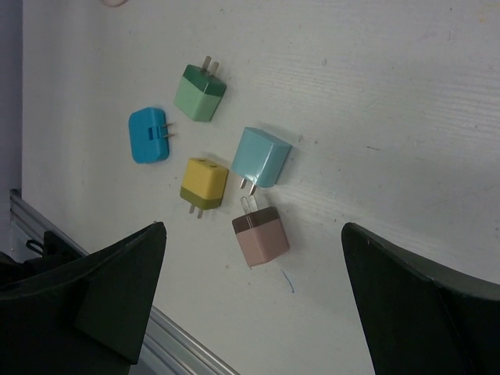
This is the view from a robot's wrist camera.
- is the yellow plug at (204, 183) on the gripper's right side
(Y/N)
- N
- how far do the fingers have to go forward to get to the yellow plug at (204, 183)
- Close to 0.123 metres.
